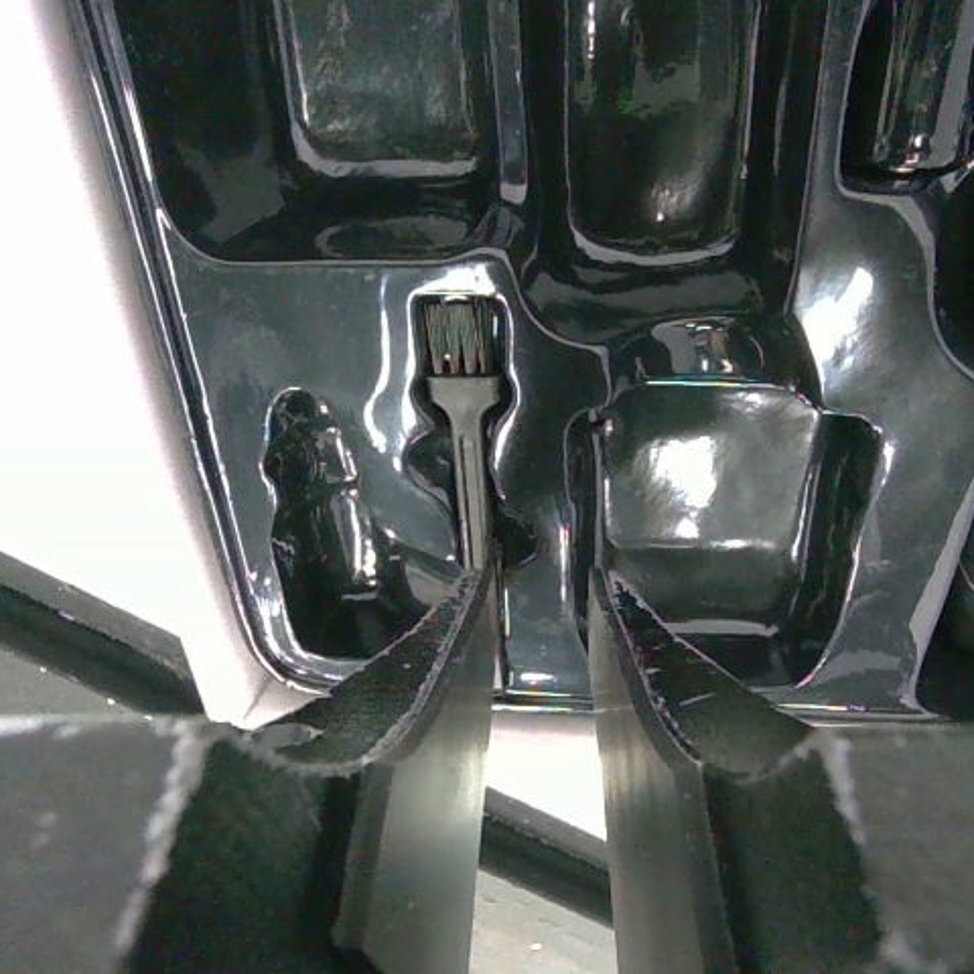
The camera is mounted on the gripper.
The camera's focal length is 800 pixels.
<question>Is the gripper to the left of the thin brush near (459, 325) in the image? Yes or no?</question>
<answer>No</answer>
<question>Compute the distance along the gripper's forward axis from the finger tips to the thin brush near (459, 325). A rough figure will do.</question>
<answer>3cm</answer>
